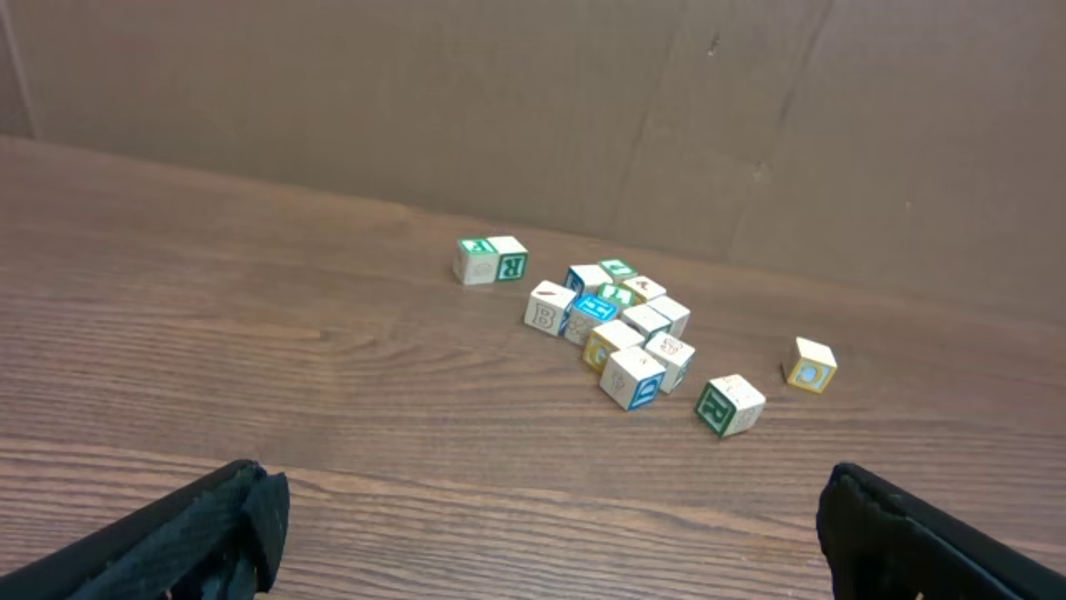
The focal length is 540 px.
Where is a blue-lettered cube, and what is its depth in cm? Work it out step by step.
Location: (590, 314)
Endpoints: (578, 343), (599, 301)
Size in pixels = √((599 − 578)² + (343 − 301)²) = 47 px
Real size ≈ 3.7 cm
Depth = focal length × real size / size in pixels = 540 × 3.7 / 47 = 42.5 cm
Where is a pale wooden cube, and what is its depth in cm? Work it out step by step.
Location: (550, 305)
Endpoints: (541, 329), (556, 285)
Size in pixels = √((556 − 541)² + (329 − 285)²) = 46 px
Real size ≈ 3.7 cm
Depth = focal length × real size / size in pixels = 540 × 3.7 / 46 = 43.4 cm
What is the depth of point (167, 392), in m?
0.306
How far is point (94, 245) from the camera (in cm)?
41.1
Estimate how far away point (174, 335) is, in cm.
34.5
